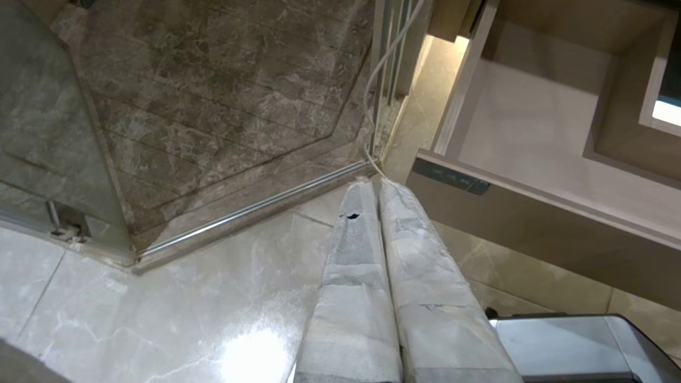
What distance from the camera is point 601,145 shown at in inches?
29.07

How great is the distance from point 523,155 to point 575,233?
0.689 ft

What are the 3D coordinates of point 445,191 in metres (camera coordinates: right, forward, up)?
(0.145, 0.611, 0.000)

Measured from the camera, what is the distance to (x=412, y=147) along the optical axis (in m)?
1.02

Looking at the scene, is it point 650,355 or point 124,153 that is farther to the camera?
point 124,153

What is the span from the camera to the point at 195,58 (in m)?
1.05

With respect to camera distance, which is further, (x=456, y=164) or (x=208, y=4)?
(x=208, y=4)

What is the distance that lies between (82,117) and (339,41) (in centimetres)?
60.0

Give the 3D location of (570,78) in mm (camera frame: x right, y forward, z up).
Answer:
(413, 798, 202)

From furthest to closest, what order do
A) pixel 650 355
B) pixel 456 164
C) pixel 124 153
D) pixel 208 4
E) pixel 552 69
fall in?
pixel 208 4 > pixel 124 153 > pixel 552 69 > pixel 650 355 > pixel 456 164

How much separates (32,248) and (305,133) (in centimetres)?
62.8

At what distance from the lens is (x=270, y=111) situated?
1013mm

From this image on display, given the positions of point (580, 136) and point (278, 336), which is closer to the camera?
point (580, 136)

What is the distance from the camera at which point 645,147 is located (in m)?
0.69

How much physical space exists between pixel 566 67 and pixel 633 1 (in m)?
0.14

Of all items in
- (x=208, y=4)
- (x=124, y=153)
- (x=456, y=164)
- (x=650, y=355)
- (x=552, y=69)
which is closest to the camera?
(x=456, y=164)

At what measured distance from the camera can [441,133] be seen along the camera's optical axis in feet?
2.09

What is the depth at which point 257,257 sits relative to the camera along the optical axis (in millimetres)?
932

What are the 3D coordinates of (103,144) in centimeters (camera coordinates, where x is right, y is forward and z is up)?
(-53.4, 98.2, 10.5)

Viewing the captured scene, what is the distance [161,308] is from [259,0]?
30.27 inches

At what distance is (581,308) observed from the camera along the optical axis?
36.52 inches

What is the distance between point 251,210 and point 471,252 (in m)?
0.49

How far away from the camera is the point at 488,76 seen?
0.80 metres
